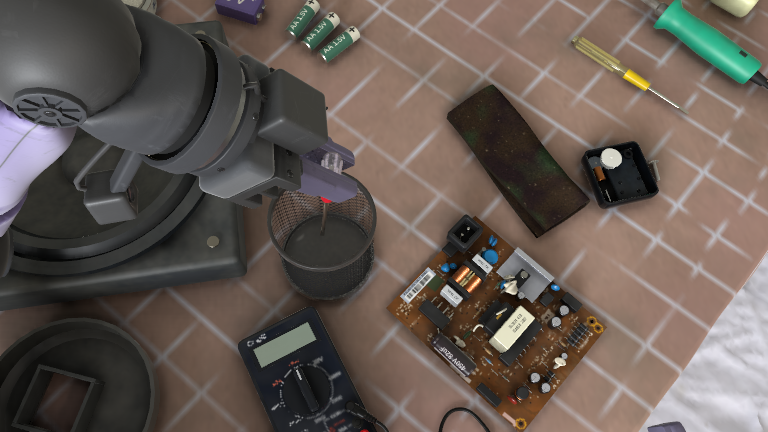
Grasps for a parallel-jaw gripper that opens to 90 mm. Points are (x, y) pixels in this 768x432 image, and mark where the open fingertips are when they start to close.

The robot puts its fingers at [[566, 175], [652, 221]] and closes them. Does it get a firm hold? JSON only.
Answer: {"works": false, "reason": "slips"}

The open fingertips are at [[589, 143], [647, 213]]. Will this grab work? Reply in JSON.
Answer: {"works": true}

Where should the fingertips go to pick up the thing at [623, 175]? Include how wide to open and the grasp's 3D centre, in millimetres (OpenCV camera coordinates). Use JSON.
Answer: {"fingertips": [[578, 149], [656, 204]], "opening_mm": 88, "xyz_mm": [223, -38, 586]}

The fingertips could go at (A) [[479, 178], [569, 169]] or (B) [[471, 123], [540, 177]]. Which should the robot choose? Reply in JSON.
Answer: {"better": "A", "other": "too_narrow"}

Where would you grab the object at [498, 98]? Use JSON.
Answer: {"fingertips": [[478, 179], [547, 139]]}

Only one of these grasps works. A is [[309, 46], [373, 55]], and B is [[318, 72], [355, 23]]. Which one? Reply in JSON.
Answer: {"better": "B", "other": "slips"}

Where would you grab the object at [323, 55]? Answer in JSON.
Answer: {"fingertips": [[314, 67], [362, 29]]}

